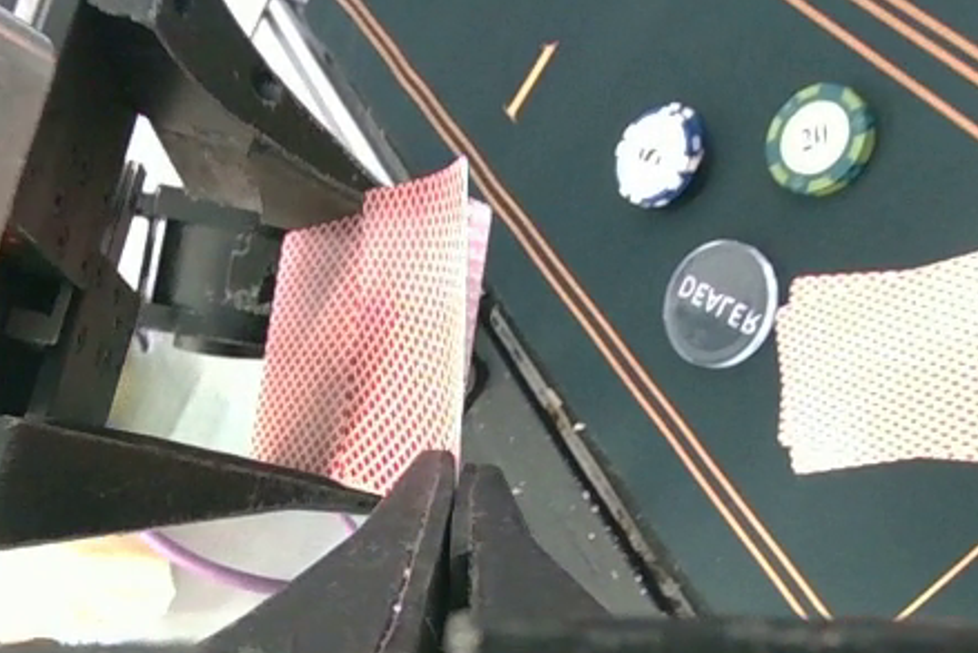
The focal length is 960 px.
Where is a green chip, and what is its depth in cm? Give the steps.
Location: (823, 132)
Opposite edges: (820, 85), (820, 195)
Size in pixels = 195 - 85 = 110 px
Physical size ~ 4.1 cm
Depth = focal length * physical size / size in pixels = 960 * 4.1 / 110 = 35.8 cm
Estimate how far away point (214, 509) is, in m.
0.20
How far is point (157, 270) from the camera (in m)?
0.43
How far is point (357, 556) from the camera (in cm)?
10.0
